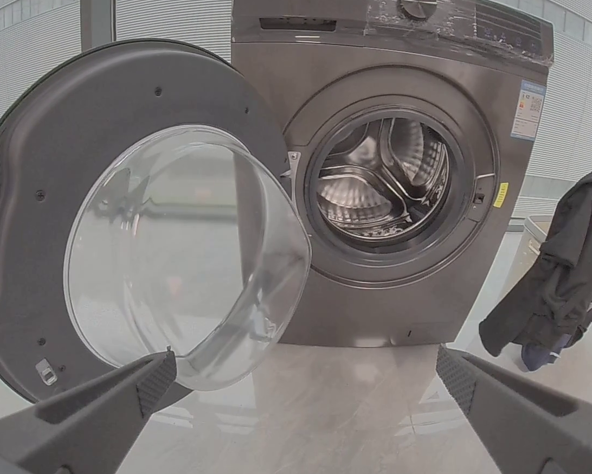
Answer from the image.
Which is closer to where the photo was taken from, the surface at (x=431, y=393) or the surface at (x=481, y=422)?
surface at (x=481, y=422)
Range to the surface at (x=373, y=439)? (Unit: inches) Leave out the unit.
21.2
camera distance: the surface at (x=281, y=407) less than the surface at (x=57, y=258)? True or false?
False
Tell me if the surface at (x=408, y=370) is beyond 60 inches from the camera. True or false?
False
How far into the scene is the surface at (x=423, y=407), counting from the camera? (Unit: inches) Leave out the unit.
23.4
